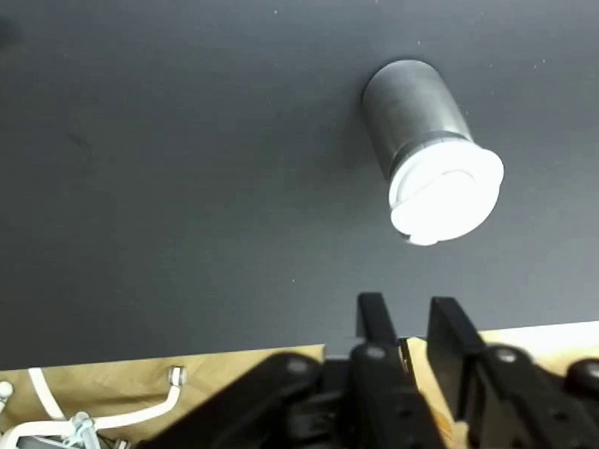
The real width of the lid at <448, 176> is roughly 9.1 centimeters.
The camera sees the lid at <448, 176> at a depth of 42.3 centimeters.
